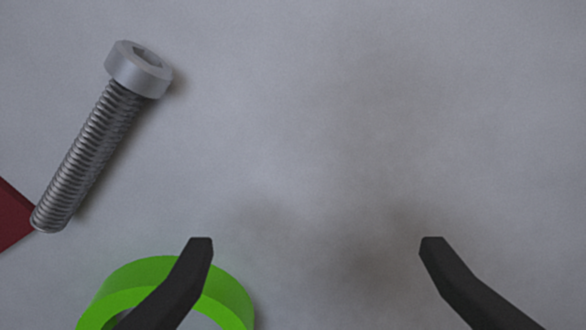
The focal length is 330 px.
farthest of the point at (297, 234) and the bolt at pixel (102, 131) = the point at (297, 234)
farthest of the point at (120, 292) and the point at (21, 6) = the point at (120, 292)
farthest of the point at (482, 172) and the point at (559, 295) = the point at (559, 295)
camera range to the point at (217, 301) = 18 centimetres
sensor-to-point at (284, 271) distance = 20 centimetres
